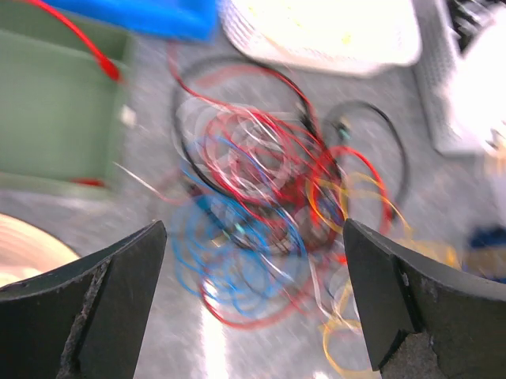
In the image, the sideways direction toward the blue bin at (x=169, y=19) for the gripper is left.
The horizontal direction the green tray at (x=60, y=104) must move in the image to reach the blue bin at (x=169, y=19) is right.
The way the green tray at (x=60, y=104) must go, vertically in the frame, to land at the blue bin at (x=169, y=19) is up.
